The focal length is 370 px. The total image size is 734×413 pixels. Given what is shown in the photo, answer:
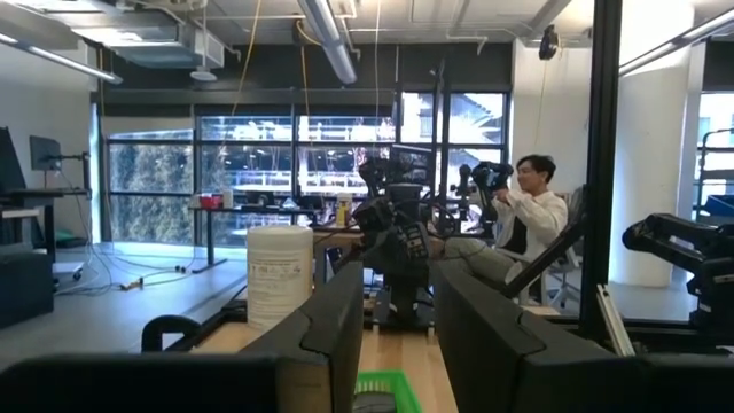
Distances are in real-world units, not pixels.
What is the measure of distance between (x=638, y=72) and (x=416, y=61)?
239.8 centimetres

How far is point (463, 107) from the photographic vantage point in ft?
15.537

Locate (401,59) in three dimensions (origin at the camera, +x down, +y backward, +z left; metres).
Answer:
(-1.916, -4.704, -0.414)

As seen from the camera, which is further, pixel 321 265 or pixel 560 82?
pixel 560 82

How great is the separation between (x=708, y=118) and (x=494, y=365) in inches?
212.34

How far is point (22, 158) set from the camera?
391.9 cm

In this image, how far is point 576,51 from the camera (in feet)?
14.184

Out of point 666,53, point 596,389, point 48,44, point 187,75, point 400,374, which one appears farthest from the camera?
point 187,75

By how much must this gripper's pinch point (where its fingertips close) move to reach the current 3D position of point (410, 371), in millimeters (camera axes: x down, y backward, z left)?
(231, -464, -53)

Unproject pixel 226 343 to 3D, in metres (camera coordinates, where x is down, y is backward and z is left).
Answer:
(0.238, -0.660, 0.255)

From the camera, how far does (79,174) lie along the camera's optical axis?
13.595 ft

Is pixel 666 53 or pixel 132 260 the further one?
pixel 132 260

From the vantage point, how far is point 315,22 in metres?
3.399

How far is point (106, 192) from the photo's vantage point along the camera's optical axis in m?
5.053

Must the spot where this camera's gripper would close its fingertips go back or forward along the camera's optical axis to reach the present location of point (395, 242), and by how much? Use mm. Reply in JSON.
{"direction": "forward", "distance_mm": 476}

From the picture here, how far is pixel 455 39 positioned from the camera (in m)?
4.486

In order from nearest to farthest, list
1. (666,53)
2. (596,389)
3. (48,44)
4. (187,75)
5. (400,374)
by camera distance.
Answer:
(596,389), (400,374), (666,53), (48,44), (187,75)

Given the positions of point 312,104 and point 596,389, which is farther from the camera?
point 312,104

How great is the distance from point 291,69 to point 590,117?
466.4 centimetres

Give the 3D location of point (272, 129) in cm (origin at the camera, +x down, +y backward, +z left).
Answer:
(-106.0, -486.0, 127.0)

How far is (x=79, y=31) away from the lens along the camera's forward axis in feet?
13.544

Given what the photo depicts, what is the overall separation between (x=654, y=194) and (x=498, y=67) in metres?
2.275

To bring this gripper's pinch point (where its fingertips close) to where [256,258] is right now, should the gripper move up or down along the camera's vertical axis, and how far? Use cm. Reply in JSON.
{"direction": "down", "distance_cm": 5.6}

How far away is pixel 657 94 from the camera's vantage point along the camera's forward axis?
12.277 feet

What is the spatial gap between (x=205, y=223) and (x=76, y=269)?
1.445 m

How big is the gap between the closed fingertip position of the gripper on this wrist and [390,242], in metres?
0.476

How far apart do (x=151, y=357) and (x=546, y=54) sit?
507.8 cm
